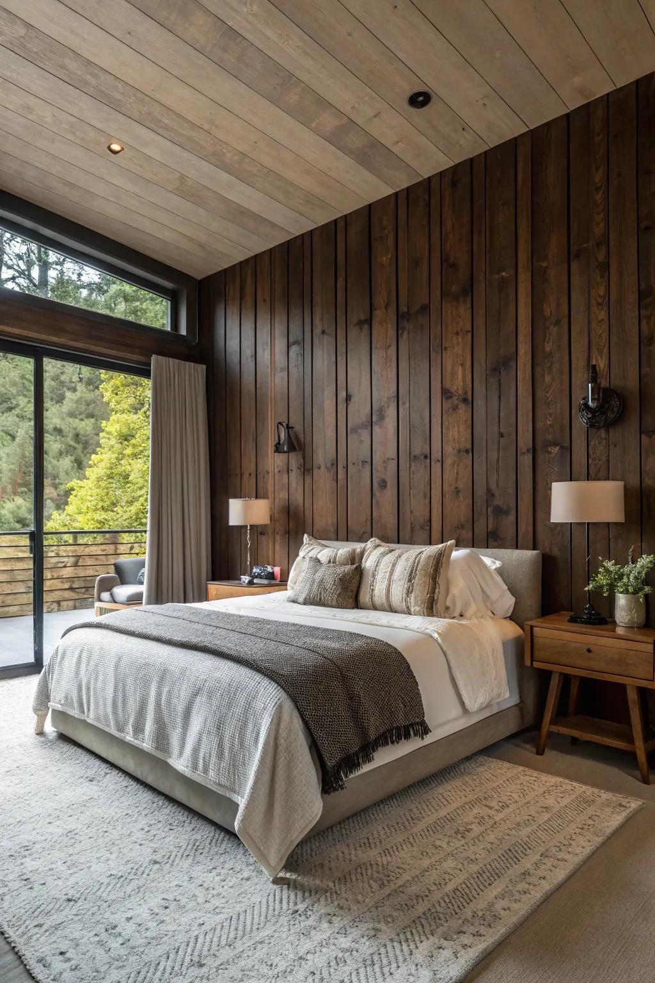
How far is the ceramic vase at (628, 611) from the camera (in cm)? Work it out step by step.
Edge pixels: (630, 594), (630, 628)
Physical span ~ 15.6 cm
Apparent span = 628 - 594 = 34 px
Focal length ~ 630 px
Distance = focal length * physical span / apparent span = 630 * 15.6 / 34 = 289.1 cm
